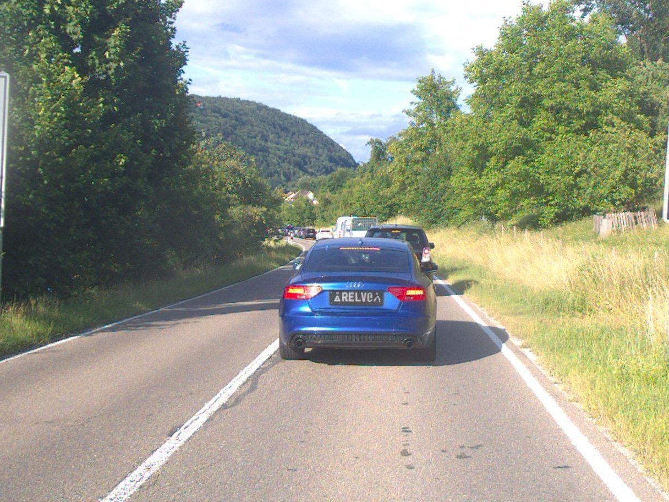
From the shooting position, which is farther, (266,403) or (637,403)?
(266,403)

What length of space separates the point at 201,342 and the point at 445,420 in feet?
17.9

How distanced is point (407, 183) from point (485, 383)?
69.7m

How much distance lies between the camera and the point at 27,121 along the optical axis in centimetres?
1565

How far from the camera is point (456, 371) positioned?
31.6 ft

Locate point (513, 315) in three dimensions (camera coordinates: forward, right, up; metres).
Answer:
(15.57, 3.16, -1.10)

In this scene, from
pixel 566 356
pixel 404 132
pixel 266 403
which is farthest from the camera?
pixel 404 132

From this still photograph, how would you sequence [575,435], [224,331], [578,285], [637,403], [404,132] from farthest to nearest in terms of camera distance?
1. [404,132]
2. [578,285]
3. [224,331]
4. [637,403]
5. [575,435]

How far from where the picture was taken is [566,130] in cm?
4528

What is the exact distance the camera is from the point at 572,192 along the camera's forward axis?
1841 inches

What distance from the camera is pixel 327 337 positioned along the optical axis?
9.51m

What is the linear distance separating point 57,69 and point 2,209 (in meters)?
4.59

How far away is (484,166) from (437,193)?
73.6 ft

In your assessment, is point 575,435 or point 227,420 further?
point 227,420

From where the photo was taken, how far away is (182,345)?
38.0 ft

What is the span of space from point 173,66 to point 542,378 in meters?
12.9

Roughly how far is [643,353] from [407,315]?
2490 millimetres

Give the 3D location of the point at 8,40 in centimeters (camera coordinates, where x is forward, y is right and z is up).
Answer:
(1734, -612, 379)

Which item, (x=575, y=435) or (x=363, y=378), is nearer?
(x=575, y=435)

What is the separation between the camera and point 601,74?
46110mm

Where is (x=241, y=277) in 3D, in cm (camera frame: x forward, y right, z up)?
(2704, -275, -76)

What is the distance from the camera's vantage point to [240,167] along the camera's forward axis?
51190mm

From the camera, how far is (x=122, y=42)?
18.1 metres
